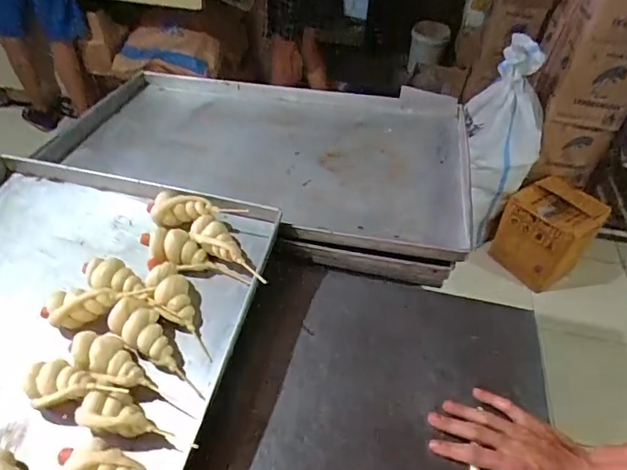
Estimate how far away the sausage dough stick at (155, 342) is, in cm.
52.8
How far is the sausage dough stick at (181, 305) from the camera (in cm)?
56.1
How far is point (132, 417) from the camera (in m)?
0.461
